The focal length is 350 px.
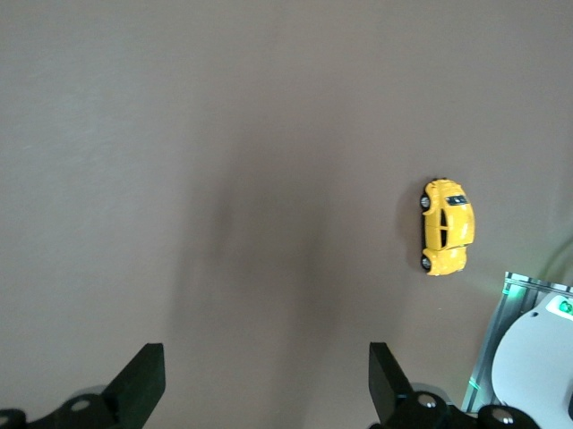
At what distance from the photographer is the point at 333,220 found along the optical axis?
347mm

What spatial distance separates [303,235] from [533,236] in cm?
32.0

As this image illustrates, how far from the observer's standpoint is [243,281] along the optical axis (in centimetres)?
32.7

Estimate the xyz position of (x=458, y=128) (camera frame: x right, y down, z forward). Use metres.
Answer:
(0.187, -0.100, 0.381)

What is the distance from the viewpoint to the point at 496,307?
1.452 feet

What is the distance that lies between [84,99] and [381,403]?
0.28 meters

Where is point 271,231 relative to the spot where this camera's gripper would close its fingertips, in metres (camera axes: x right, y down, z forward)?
(-0.006, -0.050, 0.164)

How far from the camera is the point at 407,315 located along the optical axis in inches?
15.65

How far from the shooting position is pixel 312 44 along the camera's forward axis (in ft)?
1.03

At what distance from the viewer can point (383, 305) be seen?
384 millimetres

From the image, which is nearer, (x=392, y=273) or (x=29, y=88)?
(x=29, y=88)

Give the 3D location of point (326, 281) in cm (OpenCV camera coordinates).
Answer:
(3.8, 6.4, 35.5)

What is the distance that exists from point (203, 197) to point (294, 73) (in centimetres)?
13.8

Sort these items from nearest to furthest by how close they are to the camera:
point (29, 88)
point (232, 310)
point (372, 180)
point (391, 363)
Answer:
point (391, 363), point (29, 88), point (232, 310), point (372, 180)

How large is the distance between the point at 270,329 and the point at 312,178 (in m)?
0.15

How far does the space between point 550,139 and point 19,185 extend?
1.835 feet

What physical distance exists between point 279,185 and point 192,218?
0.09 metres

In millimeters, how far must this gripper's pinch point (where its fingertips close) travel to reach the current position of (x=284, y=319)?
187

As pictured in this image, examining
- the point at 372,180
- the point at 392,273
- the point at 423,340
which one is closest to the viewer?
the point at 372,180

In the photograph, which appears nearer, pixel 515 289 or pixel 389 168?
pixel 389 168

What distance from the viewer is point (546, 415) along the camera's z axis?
389 millimetres

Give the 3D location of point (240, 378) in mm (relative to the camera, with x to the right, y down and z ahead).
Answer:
(-48, 158, 341)

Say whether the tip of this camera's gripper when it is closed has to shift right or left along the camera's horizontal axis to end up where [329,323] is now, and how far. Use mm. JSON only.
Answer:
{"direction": "right", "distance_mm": 52}

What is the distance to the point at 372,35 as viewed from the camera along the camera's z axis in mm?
331

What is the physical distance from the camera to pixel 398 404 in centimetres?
10.9

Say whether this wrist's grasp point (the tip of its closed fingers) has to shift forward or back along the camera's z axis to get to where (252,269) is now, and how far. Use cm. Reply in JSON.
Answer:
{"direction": "forward", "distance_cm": 16.4}
